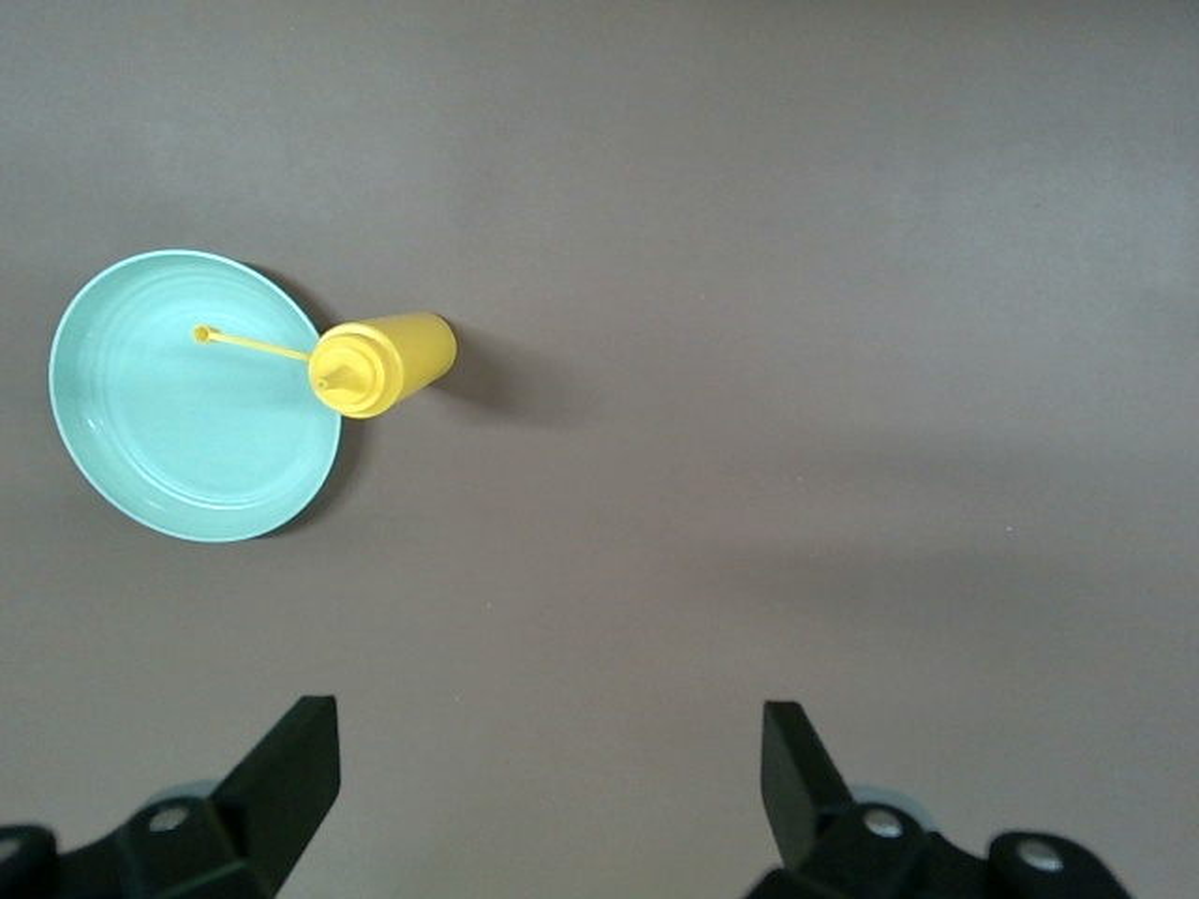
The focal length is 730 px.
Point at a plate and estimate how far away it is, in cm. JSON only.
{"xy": [207, 441], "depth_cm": 50.5}
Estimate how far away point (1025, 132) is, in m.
0.457
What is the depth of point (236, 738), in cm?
56.7
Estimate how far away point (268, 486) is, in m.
0.507
